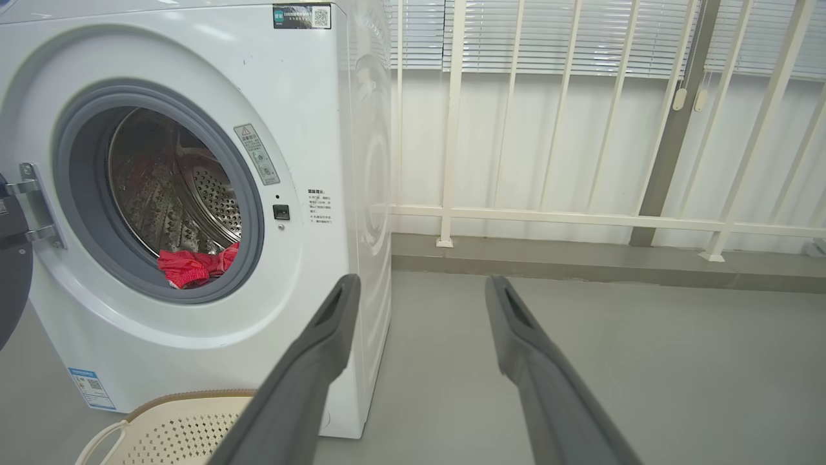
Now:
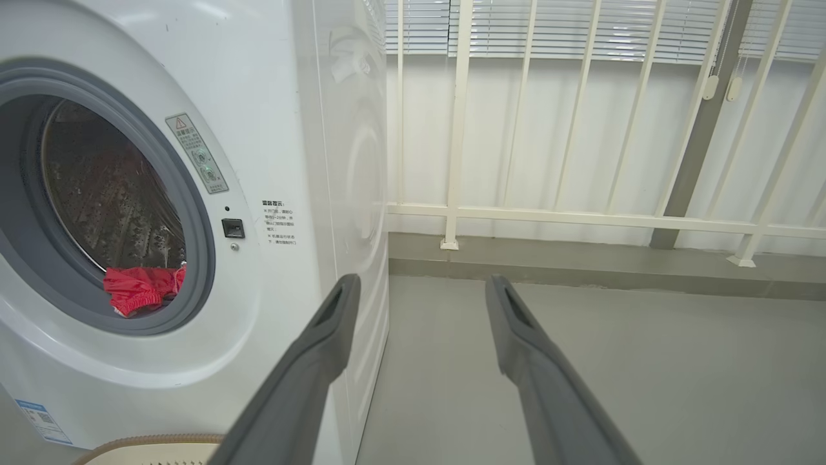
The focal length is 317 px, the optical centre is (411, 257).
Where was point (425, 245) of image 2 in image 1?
[422, 244]
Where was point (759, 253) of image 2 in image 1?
[730, 250]
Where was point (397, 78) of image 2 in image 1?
[397, 90]
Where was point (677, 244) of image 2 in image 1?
[654, 242]
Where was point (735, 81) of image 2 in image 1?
[701, 93]
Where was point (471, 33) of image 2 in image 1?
[463, 51]
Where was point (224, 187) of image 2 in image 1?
[277, 180]
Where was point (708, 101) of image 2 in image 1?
[678, 112]
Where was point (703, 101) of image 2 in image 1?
[672, 111]
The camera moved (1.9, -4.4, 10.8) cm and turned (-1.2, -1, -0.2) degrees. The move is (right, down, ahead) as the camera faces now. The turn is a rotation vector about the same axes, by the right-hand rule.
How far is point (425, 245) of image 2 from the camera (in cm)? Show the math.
Same point in image 1: (422, 244)
Lens distortion: small
With the camera's turn undone = (422, 244) rotated by (1.2, 1, 0.2) degrees = (428, 237)
Shift in y = 237 - 245 = -8 px, too small to triangulate
Estimated depth ≈ 137.3 cm
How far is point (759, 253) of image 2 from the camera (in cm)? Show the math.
Same point in image 1: (730, 250)
Lens distortion: too large to triangulate
Estimated depth ≈ 127.8 cm
